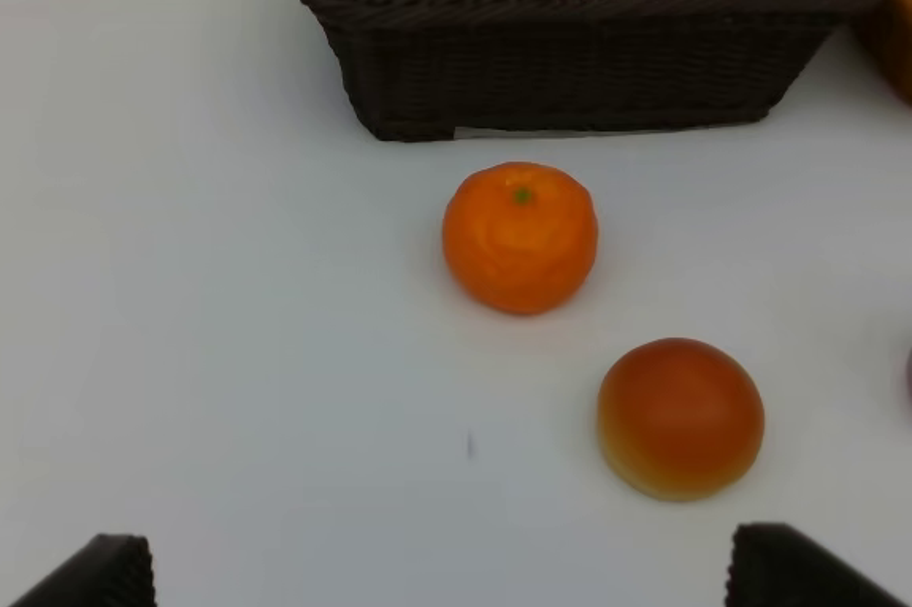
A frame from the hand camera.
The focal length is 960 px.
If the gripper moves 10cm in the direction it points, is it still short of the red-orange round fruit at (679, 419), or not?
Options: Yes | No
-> Yes
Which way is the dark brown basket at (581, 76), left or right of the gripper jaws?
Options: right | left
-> right
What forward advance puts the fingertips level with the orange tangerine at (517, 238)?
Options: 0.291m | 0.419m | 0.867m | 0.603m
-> 0.291m
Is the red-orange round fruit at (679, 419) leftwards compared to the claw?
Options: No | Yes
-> No
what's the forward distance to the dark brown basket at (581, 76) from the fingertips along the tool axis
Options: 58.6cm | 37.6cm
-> 37.6cm
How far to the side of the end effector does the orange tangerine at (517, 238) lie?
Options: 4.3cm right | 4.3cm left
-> 4.3cm right
